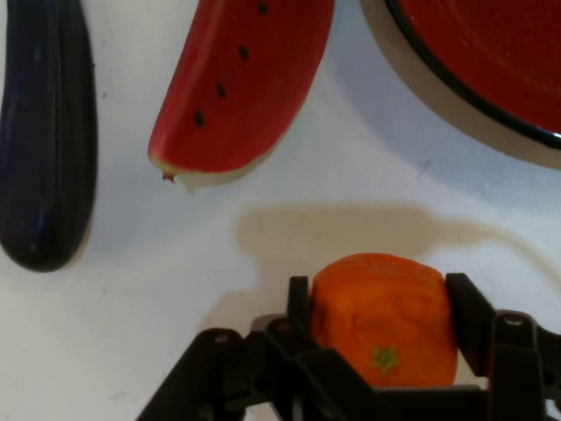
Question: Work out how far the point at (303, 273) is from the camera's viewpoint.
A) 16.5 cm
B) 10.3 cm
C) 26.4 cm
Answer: C

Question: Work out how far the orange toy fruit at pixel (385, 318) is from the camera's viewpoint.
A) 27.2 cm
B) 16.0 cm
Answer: B

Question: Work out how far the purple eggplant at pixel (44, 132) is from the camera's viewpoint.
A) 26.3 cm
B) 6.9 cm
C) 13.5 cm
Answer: A

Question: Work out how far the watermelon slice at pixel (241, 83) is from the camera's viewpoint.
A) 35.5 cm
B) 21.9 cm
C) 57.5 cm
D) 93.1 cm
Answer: B

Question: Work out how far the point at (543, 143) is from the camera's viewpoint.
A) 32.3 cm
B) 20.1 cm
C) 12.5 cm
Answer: B

